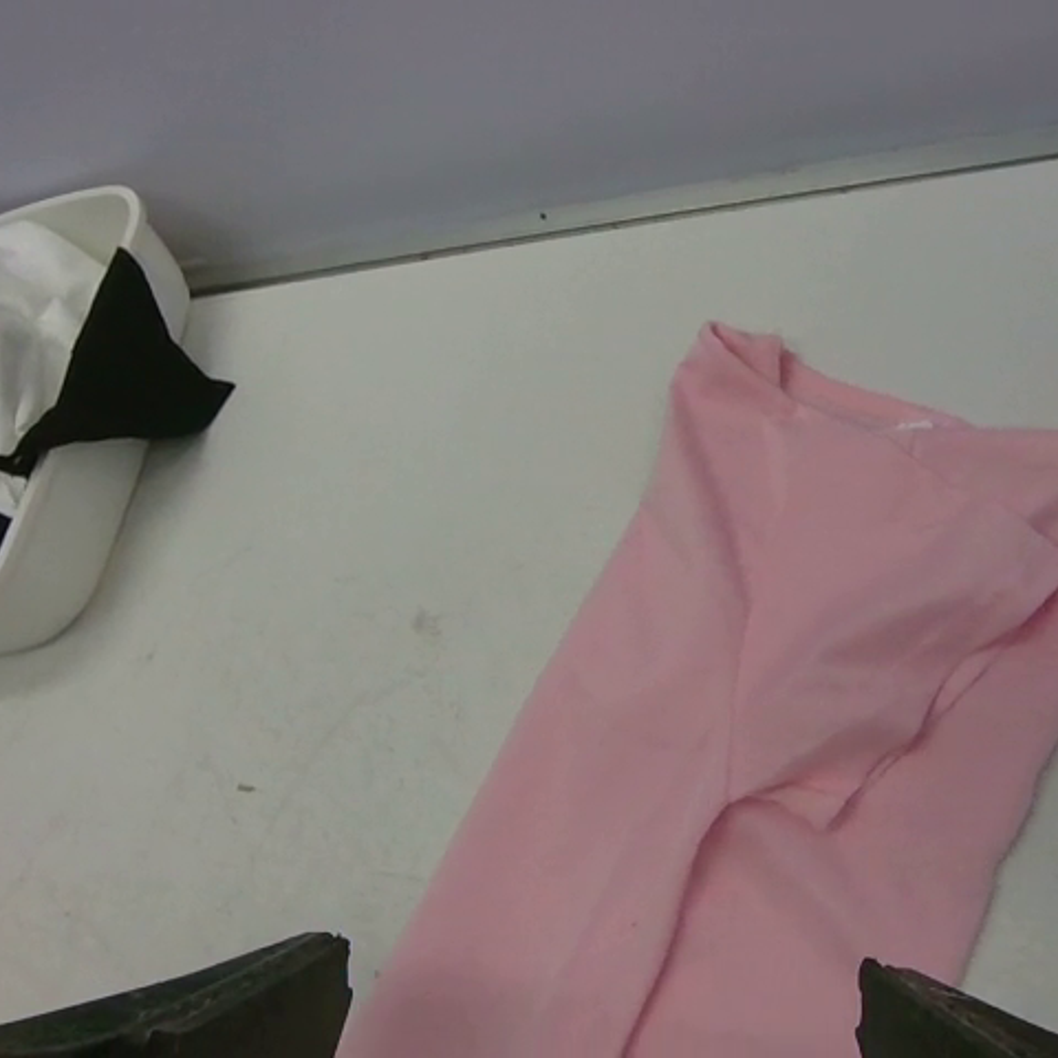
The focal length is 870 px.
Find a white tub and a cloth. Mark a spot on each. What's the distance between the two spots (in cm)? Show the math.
White tub: at (38, 585), depth: about 50.4 cm
Cloth: at (763, 776), depth: about 34.5 cm
Offset across the image: about 40.0 cm
Depth offset = 50.4 - 34.5 = 15.9 cm
Distance = sqrt(offset across the image^2 + depth offset^2) = sqrt(40.0^2 + 15.9^2) = 43.0 cm
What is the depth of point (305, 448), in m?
0.469
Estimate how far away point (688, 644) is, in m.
0.369
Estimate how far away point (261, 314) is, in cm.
52.2
